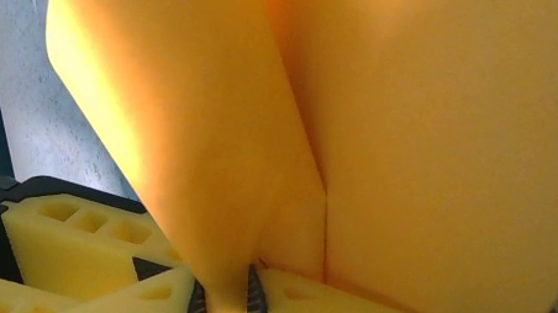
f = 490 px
Input: does the gripper need to shift left to line up with the paper near (x=416, y=59)
Return a boolean.
Output: False
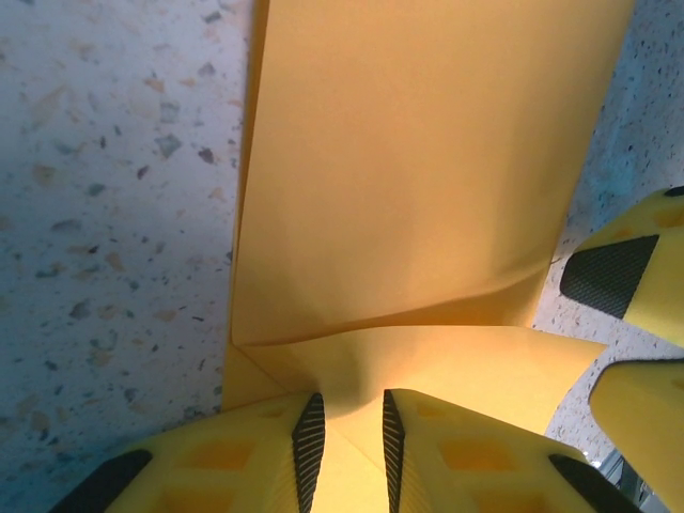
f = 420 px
Input: does the gripper need to shift left to line up with the sheet near (x=428, y=161)
Return a boolean.
Output: False
